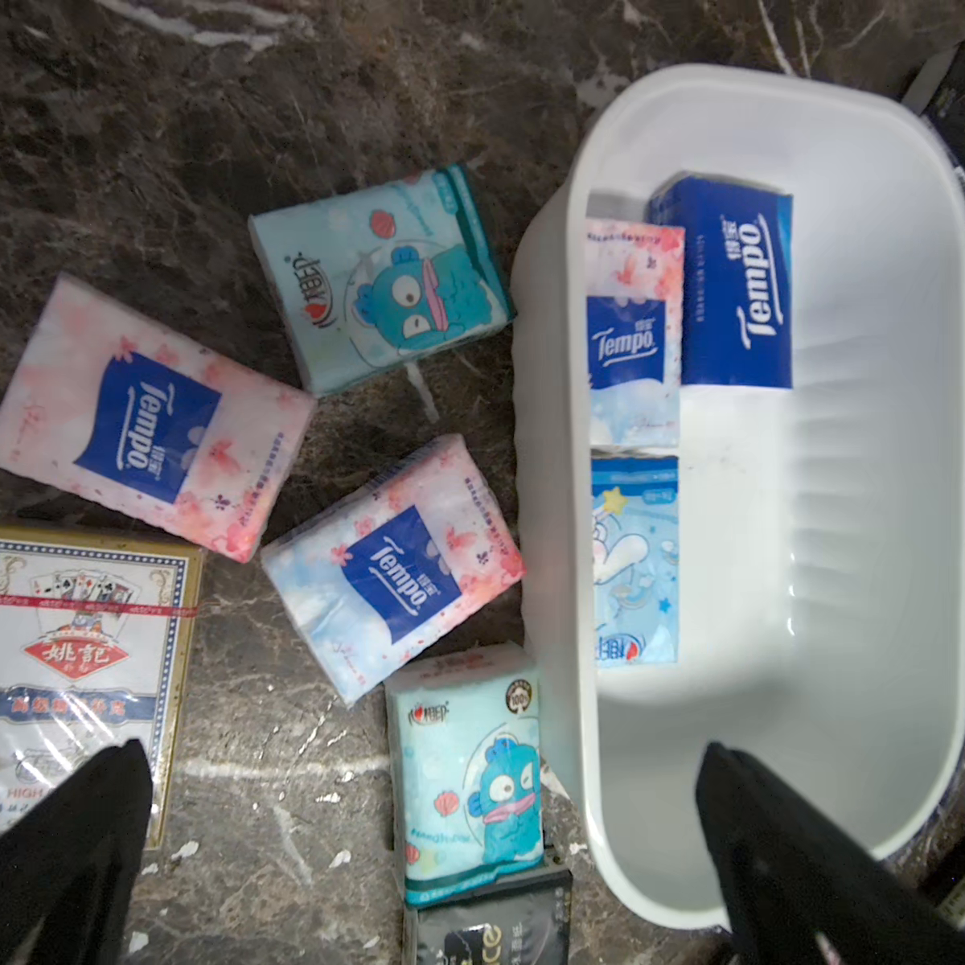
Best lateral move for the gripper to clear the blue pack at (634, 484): left.
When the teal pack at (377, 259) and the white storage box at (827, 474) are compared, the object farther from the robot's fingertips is the white storage box.
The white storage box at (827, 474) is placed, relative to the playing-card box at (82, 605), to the right in this shot.
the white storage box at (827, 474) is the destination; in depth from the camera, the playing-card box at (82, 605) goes farther
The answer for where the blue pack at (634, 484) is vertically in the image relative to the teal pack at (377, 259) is down.
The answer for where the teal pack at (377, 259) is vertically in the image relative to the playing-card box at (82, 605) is up.
